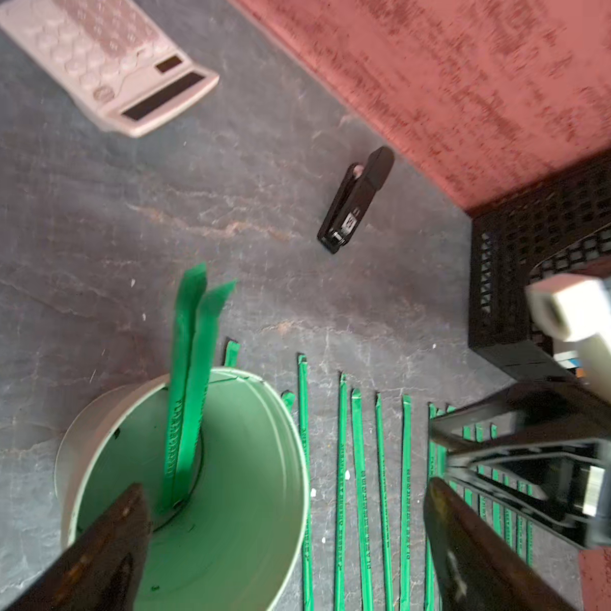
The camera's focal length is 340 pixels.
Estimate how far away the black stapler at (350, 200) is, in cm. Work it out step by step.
True span ≈ 14.6 cm
Edge pixels: (323, 245), (383, 146)
Apparent span = √((383 − 323)² + (245 − 146)²) = 116 px
Depth = focal length × true span / apparent span = 340 × 14.6 / 116 = 42.8 cm
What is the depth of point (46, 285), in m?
0.259
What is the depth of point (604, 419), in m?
0.189
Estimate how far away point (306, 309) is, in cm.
39.7
